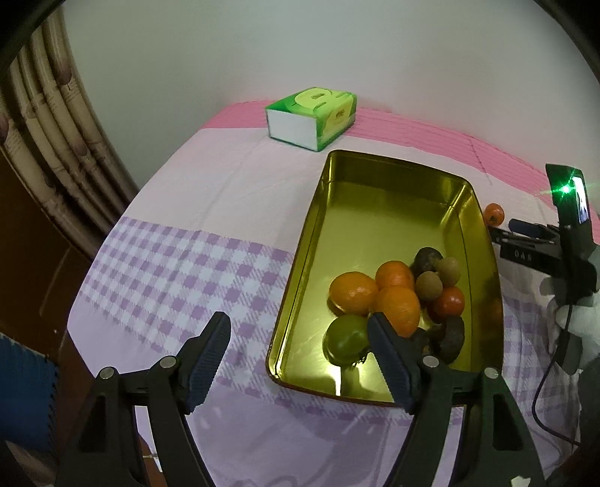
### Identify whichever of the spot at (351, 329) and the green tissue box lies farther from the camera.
The green tissue box.

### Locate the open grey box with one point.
No open grey box in view, so I can't say.

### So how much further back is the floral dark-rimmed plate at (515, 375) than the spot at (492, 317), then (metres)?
This image doesn't seem to have a floral dark-rimmed plate in it.

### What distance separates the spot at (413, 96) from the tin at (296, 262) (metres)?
Roughly 0.449 meters.

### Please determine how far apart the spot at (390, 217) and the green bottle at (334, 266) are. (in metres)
I can't answer that: there isn't a green bottle in the photo.

